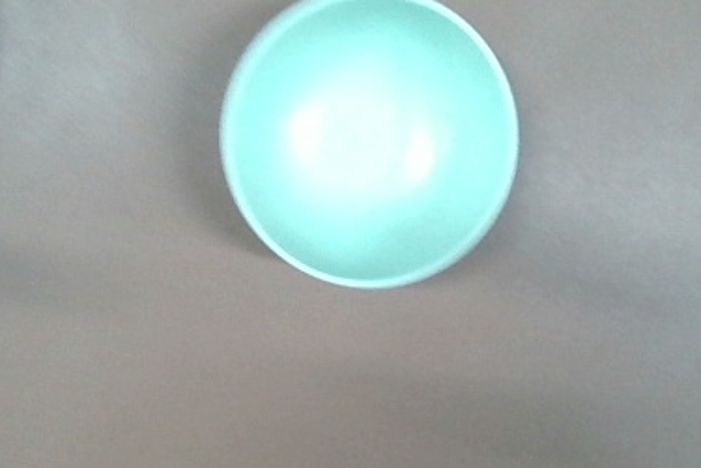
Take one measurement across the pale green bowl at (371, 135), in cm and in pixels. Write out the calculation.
Real size ≈ 13.9 cm
Edges: (219, 137), (518, 137)
Size in pixels = 518 - 219 = 299 px
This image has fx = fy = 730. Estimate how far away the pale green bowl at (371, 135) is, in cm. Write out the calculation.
Distance from the camera = focal length · real size / size in pixels = 730 · 13.9 / 299 = 33.9 cm
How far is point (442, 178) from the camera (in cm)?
37.3
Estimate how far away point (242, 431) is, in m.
0.418
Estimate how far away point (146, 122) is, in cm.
38.0
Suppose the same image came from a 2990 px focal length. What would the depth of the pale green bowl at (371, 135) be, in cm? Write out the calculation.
Distance from the camera = focal length · real size / size in pixels = 2990 · 13.9 / 299 = 139.0 cm
